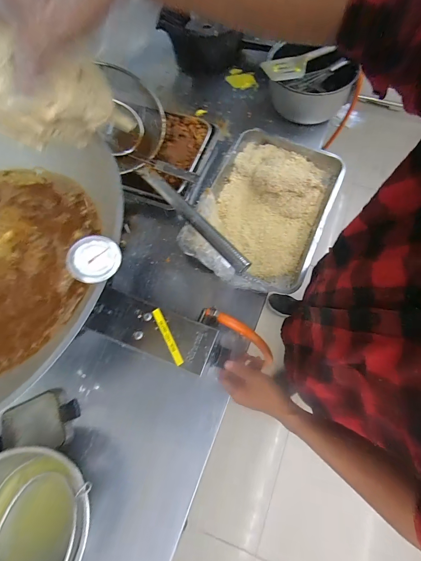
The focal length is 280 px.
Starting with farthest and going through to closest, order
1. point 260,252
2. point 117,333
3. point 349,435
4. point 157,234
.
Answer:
point 157,234 > point 260,252 > point 117,333 > point 349,435

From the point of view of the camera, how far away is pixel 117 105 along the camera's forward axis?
737 mm

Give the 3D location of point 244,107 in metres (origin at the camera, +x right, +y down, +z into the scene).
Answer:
(0.103, -0.519, 0.771)

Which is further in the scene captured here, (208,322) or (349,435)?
(208,322)

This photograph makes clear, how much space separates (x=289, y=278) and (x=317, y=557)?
132.0 centimetres

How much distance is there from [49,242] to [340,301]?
0.451 meters

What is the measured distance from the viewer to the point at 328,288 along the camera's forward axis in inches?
14.71

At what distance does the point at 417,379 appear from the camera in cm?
21.2

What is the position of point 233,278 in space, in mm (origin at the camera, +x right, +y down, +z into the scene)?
(54, -10, 612)

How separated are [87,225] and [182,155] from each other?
0.339 m

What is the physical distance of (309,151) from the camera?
0.667 m

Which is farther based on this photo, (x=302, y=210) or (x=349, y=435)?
(x=302, y=210)

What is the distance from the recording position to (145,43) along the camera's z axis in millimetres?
832

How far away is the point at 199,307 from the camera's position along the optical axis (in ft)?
2.223

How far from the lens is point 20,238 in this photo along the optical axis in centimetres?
49.9

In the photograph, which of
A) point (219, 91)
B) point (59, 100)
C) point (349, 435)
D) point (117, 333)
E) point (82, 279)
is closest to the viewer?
point (59, 100)

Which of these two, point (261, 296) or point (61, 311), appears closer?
point (61, 311)

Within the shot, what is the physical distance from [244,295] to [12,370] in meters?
0.422

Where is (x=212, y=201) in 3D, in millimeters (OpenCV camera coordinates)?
(8, -196, 666)

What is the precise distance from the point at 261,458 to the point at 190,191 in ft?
4.273

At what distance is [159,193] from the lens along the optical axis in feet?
2.189

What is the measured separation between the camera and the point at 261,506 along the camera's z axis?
1350 millimetres

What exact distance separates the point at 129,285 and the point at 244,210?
32.0 centimetres
